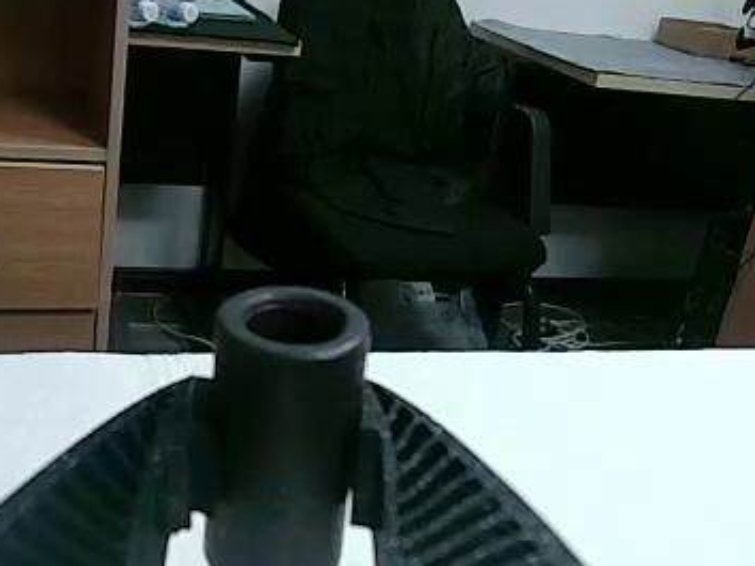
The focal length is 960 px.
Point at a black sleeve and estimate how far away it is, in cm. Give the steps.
Pixel: (288, 436)
Edge pixels: (220, 438), (359, 444)
Span in pixels = sqrt((359 - 220)^2 + (444 - 438)^2) = 139 px
True span ≈ 1.8 cm
Depth = focal length * true span / span in pixels = 960 * 1.8 / 139 = 12.4 cm
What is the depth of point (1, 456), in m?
0.350
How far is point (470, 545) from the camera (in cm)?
9.8
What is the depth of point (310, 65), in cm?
173.7
